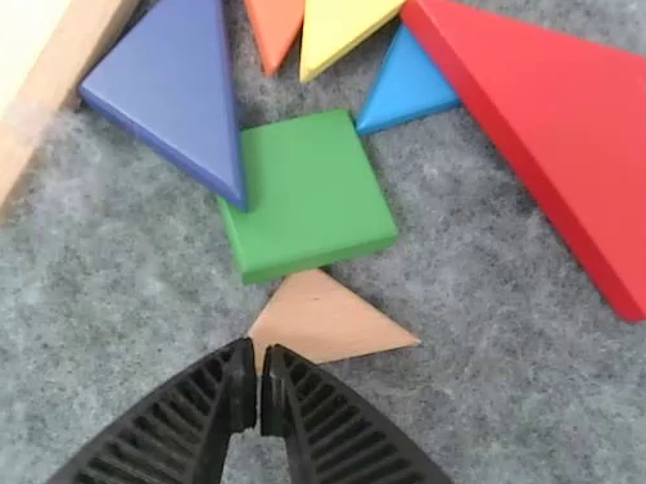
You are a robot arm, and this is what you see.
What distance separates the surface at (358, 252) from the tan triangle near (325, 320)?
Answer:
~17 mm.
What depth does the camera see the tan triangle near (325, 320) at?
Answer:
~128 mm.
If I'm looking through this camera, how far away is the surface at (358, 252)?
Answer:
~128 mm.
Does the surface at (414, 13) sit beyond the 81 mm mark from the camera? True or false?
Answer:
True.
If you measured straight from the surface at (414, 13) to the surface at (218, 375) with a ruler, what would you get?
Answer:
~91 mm.
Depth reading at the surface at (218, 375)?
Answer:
~114 mm.
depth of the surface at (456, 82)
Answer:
~136 mm.
